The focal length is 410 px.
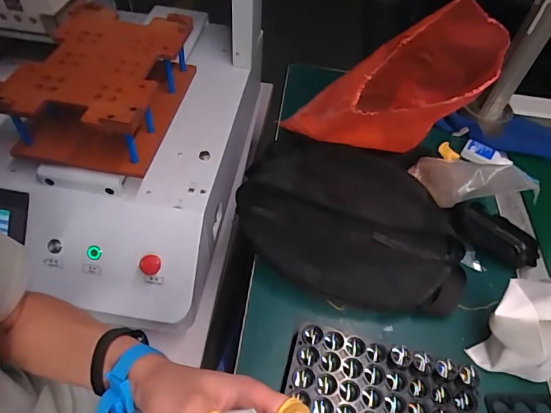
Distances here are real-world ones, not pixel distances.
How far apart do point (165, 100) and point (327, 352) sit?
455mm

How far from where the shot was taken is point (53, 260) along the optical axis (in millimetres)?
602

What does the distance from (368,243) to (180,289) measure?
277mm

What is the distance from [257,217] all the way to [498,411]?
0.351m

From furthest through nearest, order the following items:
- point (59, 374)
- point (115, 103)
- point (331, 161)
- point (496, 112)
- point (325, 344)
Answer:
point (496, 112)
point (331, 161)
point (115, 103)
point (325, 344)
point (59, 374)

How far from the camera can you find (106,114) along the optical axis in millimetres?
492

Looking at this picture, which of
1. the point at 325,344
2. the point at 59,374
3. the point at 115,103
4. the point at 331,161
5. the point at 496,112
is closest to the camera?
the point at 59,374

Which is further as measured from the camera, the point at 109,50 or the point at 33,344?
the point at 109,50

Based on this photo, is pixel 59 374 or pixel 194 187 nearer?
pixel 59 374

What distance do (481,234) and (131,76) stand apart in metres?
0.517

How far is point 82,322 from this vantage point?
1.284ft

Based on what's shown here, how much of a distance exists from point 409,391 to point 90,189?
49.1 centimetres

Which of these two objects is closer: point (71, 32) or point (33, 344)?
point (33, 344)

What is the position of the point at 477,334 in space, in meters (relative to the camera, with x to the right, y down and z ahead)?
(0.239, 0.152, 0.486)

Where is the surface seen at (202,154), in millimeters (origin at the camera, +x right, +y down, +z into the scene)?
(-117, -84, 656)

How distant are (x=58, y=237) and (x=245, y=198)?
11.29 inches

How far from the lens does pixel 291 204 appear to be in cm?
55.1

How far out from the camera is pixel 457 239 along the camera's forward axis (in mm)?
518

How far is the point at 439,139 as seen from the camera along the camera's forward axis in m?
0.701

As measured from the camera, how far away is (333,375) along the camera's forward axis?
16.78 inches

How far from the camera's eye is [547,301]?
0.401 meters

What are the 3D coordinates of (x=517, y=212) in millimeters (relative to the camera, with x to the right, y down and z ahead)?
(363, 9, 614)

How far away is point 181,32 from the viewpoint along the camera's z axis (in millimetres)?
627
